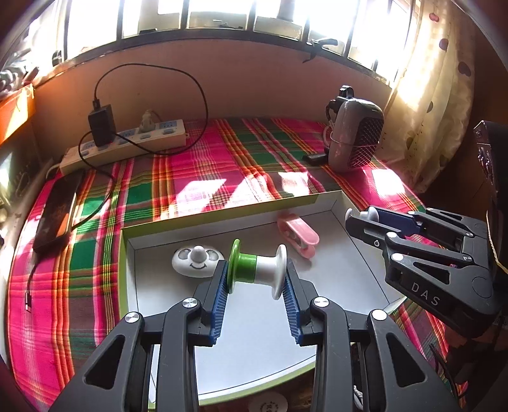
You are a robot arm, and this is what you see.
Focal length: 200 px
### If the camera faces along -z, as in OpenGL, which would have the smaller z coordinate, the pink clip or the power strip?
the power strip

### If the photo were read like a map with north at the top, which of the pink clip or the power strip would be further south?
the pink clip

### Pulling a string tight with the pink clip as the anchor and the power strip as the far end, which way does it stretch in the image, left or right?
left

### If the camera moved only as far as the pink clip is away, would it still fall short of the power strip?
yes

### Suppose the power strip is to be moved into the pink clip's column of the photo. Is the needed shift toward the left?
no

